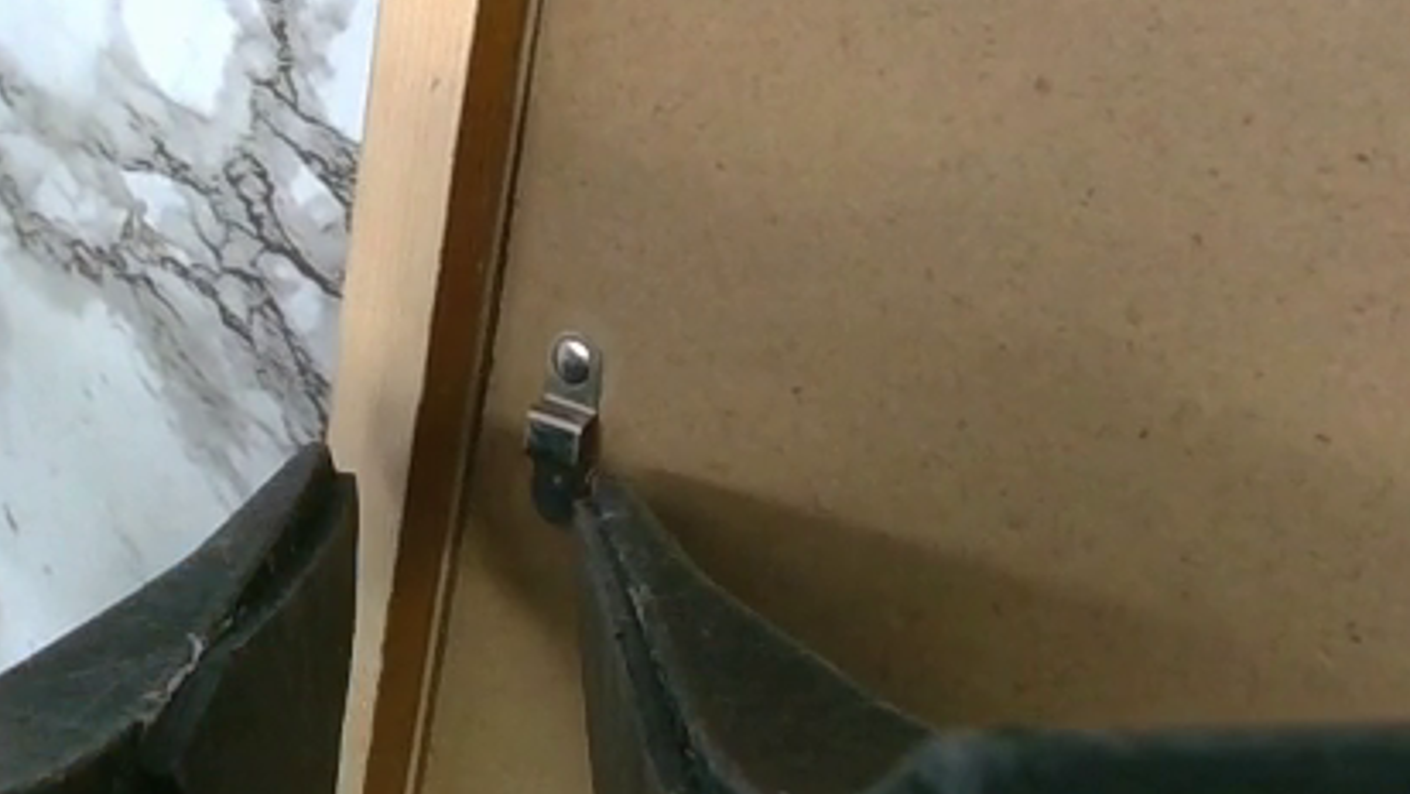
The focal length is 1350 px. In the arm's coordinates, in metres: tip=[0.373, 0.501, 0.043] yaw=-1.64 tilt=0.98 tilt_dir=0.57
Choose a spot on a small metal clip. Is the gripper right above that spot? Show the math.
Small metal clip: pixel (566, 412)
Where the gripper would land: (527, 484)
Offset right in the picture: about 0.006 m
Offset up in the picture: about 0.009 m
Picture right, in the arm's axes = (cos(yaw), sin(yaw)) = (cos(-1.64), sin(-1.64)) = (-0.069, -0.998)
Picture up, in the arm's axes = (-sin(yaw), cos(yaw)) = (0.998, -0.069)
Move = offset right * picture right + offset up * picture up = 0.006 * (-0.069, -0.998) + 0.009 * (0.998, -0.069) = (0.009, -0.007) m
Target = tip + move = (0.373, 0.501) + (0.009, -0.007) = (0.382, 0.494) m
Length of the move = sqrt(0.009^2 + (-0.007)^2) = 0.011 m
Lined up (within 0.02 m)? 0.011 < 0.02, so yes
